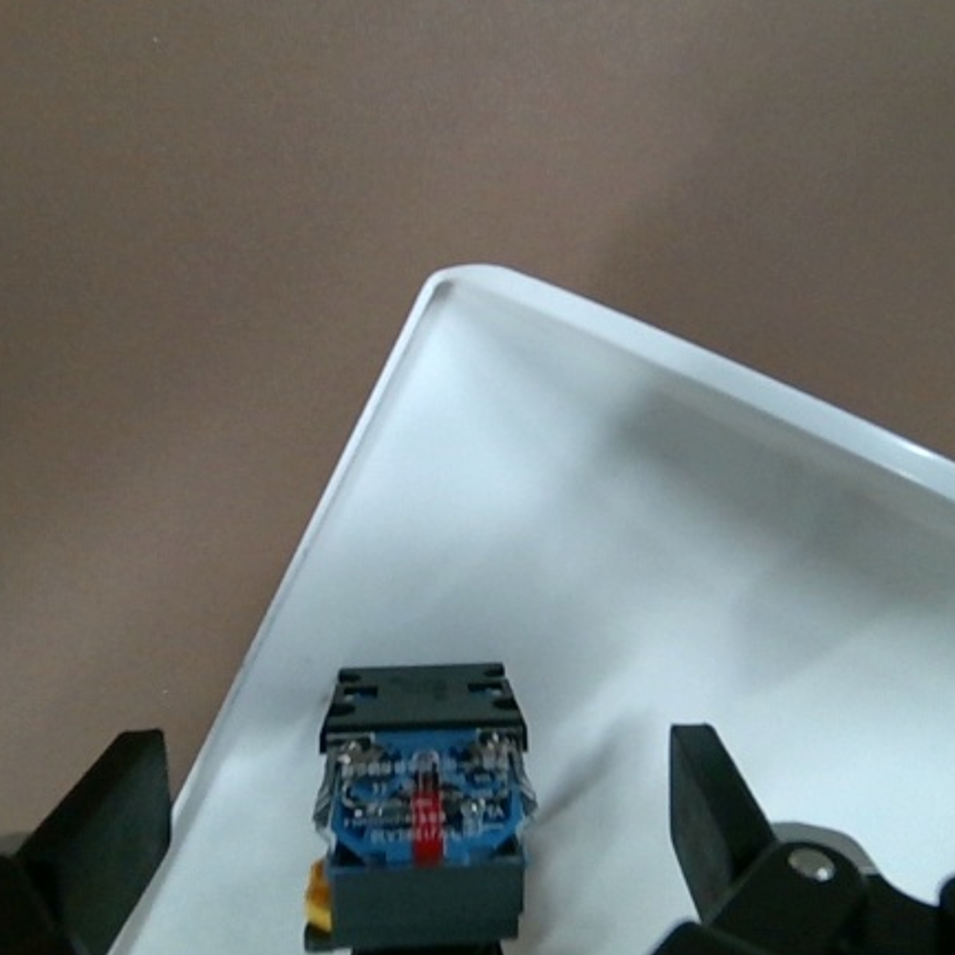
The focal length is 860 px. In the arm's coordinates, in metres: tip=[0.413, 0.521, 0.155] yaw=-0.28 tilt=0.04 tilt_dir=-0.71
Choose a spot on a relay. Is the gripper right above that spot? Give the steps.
Relay: at (420, 792)
Going straight down, the gripper lands at: (418, 742)
Offset right in the image ≈ 0.000 m
Offset up in the image ≈ -0.004 m
Image right, in the arm's axes = (cos(yaw), sin(yaw)) = (cos(-0.28), sin(-0.28)) = (0.961, -0.276)
Image up, in the arm's axes = (-sin(yaw), cos(yaw)) = (0.276, 0.961)
Move = offset right × image right + offset up × image up = 0.000 × (0.961, -0.276) + (-0.004) × (0.276, 0.961) = (-0.001, -0.004) m
Goal = tip + move = (0.413, 0.521) + (-0.001, -0.004) = (0.412, 0.517) m
Length of the move = √((-0.001)² + (-0.004)²) = 0.004 m
Lined up (within 0.02 m)? 0.004 < 0.02, so yes
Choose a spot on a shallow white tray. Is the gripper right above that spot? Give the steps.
Shallow white tray: at (691, 559)
Going straight down, the gripper lands at: (418, 742)
Offset right in the image ≈ 0.065 m
Offset up in the image ≈ 0.022 m
Image right, in the arm's axes = (cos(yaw), sin(yaw)) = (cos(-0.28), sin(-0.28)) = (0.961, -0.276)
Image up, in the arm's axes = (-sin(yaw), cos(yaw)) = (0.276, 0.961)
Move = offset right × image right + offset up × image up = 0.065 × (0.961, -0.276) + 0.022 × (0.276, 0.961) = (0.069, 0.003) m
Goal = tip + move = (0.413, 0.521) + (0.069, 0.003) = (0.482, 0.524) m
Length of the move = √(0.069² + 0.003²) = 0.069 m
Lined up (within 0.02 m)? 0.069 ≥ 0.02, so no
